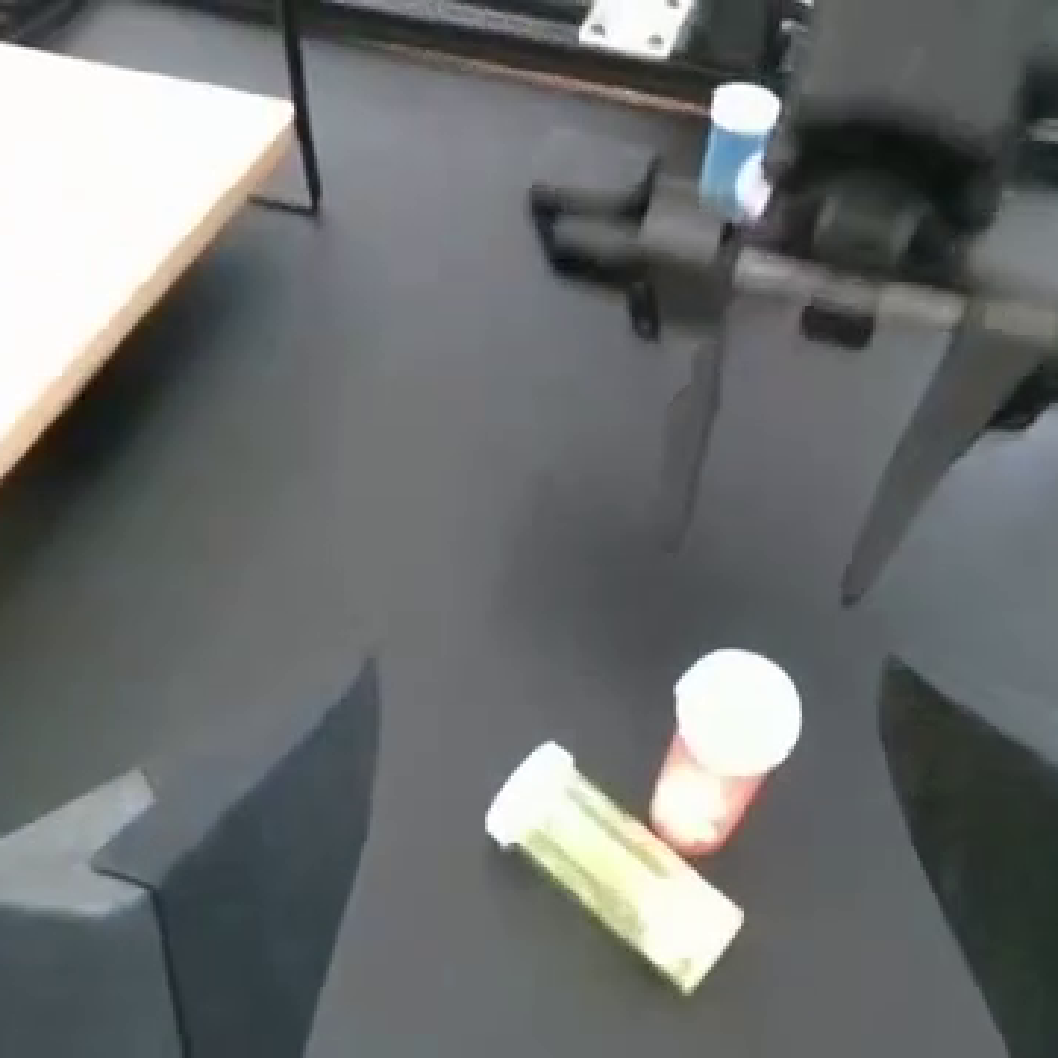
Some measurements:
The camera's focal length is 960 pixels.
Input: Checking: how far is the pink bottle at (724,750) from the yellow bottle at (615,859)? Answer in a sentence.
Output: The vector from the pink bottle at (724,750) to the yellow bottle at (615,859) has a length of 47 mm.
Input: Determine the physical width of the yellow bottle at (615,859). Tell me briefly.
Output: Width-wise, the yellow bottle at (615,859) comes in at 25 mm.
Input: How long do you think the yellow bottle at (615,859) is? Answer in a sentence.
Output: In the real world, the longest dimension of the yellow bottle at (615,859) is about 65 mm.
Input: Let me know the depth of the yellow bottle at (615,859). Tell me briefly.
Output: The depth of the yellow bottle at (615,859) is 232 mm.
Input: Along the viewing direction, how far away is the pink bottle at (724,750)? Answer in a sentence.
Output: From where the picture was taken, the pink bottle at (724,750) is about 205 mm away.
